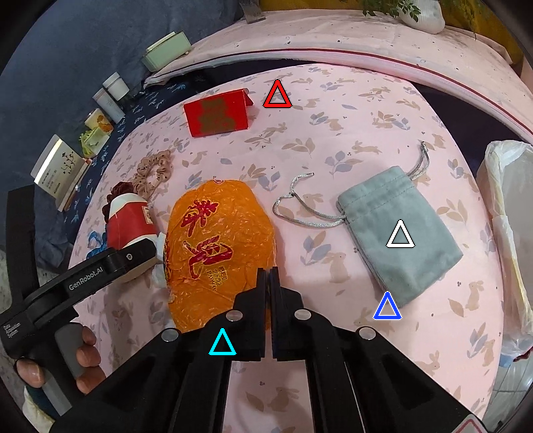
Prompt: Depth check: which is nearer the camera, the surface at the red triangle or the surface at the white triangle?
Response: The surface at the white triangle

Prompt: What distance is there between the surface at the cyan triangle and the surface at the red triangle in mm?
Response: About 313 millimetres

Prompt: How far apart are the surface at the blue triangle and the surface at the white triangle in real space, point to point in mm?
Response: About 53 millimetres

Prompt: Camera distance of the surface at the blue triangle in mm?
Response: About 118 millimetres

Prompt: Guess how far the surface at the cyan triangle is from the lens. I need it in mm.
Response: About 62 millimetres

